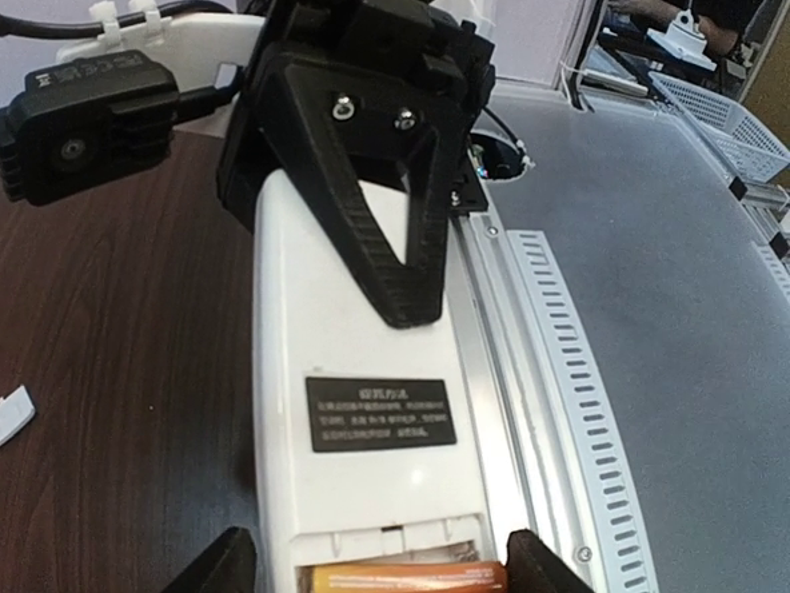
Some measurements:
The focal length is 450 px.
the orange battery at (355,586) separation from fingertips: 1.5 centimetres
